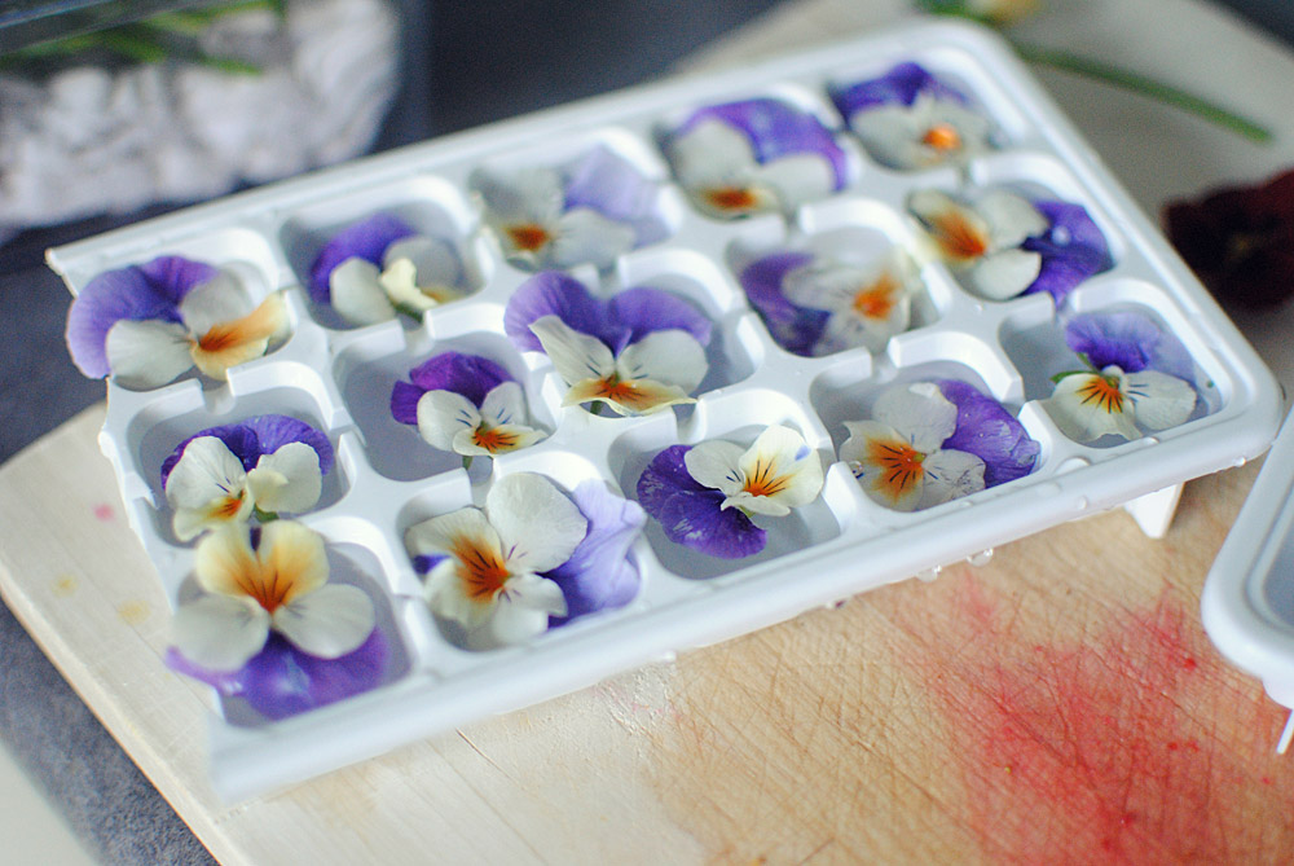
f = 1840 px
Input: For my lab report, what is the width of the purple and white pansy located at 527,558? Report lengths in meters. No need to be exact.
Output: About 0.03 m, judging by the image.
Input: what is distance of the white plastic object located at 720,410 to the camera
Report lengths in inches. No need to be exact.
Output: 12 in.
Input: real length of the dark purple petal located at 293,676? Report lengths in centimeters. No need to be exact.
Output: It's about 3 cm long.
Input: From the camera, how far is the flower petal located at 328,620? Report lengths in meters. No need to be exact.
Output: 0.27 m or so.
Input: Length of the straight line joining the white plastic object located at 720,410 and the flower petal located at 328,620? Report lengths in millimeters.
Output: About 71 mm, straight-line.
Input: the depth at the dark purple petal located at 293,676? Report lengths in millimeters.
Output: The dark purple petal located at 293,676 sits about 268 mm away.
